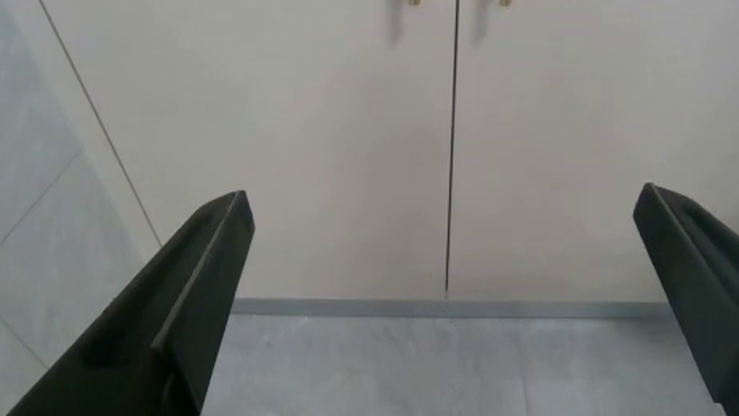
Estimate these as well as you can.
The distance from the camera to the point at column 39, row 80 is 56 cm.
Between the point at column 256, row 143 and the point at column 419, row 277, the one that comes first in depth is the point at column 256, row 143.
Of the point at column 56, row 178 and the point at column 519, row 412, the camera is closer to the point at column 56, row 178.
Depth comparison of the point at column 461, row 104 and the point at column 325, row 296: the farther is the point at column 325, row 296.
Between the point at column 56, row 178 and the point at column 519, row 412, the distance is 66 cm.
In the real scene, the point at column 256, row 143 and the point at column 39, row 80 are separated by 23 cm, point to point.
